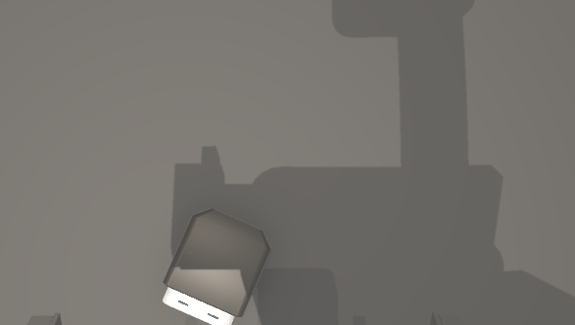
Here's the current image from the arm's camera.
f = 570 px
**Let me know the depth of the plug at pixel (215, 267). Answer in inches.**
9.7 inches

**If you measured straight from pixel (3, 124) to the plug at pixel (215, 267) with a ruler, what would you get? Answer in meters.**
0.116 meters

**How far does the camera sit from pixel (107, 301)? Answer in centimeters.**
25.4 centimeters

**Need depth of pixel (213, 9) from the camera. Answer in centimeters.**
26.3 centimeters

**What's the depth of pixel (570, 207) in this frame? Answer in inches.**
10.6 inches

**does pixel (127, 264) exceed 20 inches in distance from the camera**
nope

